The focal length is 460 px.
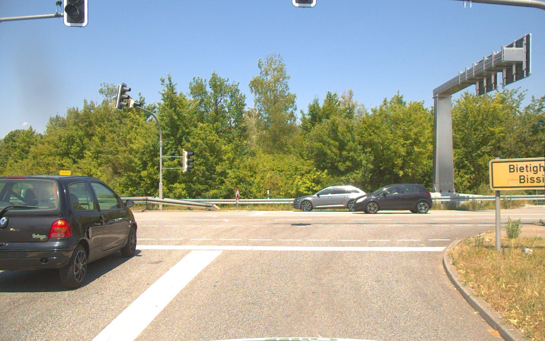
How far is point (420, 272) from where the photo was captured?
6.85 metres

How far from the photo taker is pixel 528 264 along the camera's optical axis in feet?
20.3

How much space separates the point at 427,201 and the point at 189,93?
27.2 meters

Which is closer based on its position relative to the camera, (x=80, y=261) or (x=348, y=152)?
(x=80, y=261)

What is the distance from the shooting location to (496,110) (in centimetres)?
3684

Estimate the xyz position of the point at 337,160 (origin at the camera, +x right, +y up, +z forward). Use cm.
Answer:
(435, 51, 3286)

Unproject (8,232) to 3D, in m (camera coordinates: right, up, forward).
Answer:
(-3.17, -0.72, 5.41)

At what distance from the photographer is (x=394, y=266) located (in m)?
7.46

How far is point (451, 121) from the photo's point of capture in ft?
131

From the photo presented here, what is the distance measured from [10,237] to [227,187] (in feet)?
96.3

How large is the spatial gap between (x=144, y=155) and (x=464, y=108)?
2630 cm

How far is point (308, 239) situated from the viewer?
10.5 m

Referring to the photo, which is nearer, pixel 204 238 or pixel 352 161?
pixel 204 238

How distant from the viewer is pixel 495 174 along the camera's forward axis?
8074 mm

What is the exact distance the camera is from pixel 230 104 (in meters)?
40.2

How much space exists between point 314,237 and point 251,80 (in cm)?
3692

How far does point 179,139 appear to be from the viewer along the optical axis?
38152mm

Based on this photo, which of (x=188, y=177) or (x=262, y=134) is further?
(x=262, y=134)

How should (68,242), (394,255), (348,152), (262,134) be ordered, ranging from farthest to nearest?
(262,134)
(348,152)
(394,255)
(68,242)

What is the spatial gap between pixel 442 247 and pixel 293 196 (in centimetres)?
2487

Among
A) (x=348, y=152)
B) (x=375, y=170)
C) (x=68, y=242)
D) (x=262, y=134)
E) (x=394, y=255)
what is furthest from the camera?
(x=262, y=134)

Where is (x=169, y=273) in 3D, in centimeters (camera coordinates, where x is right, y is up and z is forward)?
(-162, -151, 688)

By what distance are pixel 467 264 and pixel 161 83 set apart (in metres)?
34.1
